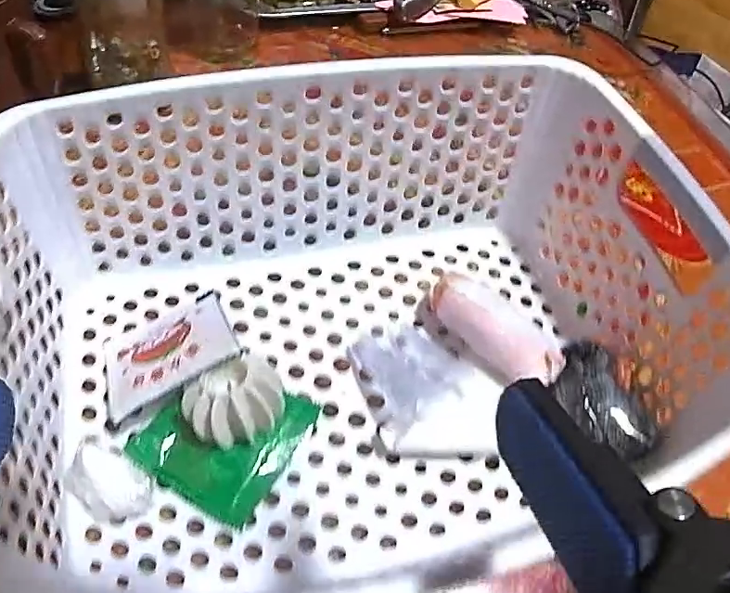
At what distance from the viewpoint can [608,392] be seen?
25.0cm

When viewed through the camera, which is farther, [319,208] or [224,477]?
[319,208]

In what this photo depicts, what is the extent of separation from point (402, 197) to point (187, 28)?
0.30 metres

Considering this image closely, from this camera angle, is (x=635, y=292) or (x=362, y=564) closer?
(x=362, y=564)

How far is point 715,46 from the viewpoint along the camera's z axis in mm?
636

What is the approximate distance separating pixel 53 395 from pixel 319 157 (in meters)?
0.18

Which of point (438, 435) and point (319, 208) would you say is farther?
point (319, 208)

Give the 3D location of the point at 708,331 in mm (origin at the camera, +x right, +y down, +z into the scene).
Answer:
(153, 21, 219)

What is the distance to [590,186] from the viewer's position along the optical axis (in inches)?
11.20

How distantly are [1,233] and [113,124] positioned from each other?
71 millimetres

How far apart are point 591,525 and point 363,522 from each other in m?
0.17

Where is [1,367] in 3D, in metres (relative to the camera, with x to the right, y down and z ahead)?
(-0.136, 0.031, 0.185)

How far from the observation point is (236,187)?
0.913ft

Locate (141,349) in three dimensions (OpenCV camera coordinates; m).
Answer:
(-0.104, 0.027, 0.255)

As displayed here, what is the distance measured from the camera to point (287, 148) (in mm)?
270

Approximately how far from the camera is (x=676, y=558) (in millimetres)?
67

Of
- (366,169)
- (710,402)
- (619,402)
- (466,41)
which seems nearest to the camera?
(710,402)

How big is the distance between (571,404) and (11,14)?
0.42 metres

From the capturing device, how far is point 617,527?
7.5 cm

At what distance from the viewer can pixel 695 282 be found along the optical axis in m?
0.23

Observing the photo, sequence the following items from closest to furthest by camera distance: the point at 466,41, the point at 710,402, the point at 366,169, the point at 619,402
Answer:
the point at 710,402
the point at 619,402
the point at 366,169
the point at 466,41

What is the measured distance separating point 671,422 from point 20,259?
30.8 cm

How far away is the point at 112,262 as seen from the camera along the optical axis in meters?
0.28
